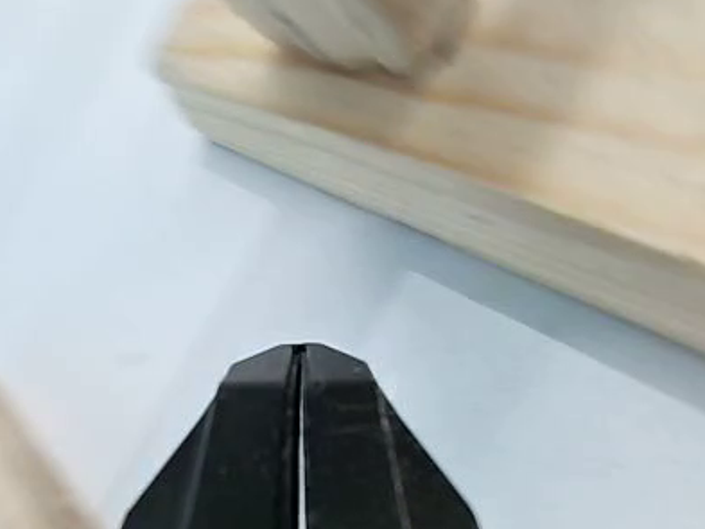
Query: how far is it the spot at pixel (605, 463) to the spot at pixel (22, 425)
I need it in centimeters. A rough figure will do. Just the number.
Result: 14
Query: Say which is nearer to the lens: the spot at pixel (22, 425) or the spot at pixel (625, 251).
Result: spot at pixel (625, 251)
Query: Now determine: the spot at pixel (539, 266) or the spot at pixel (644, 219), which is farther from the camera?
Result: spot at pixel (539, 266)
Query: Tell me the distance between the camera and the spot at pixel (605, 520). I need it in centimeters. A rough figure will do. Just the number.
Result: 8
Query: Which of the spot at pixel (0, 454) and the spot at pixel (605, 463) is the camera farther from?
Result: spot at pixel (0, 454)
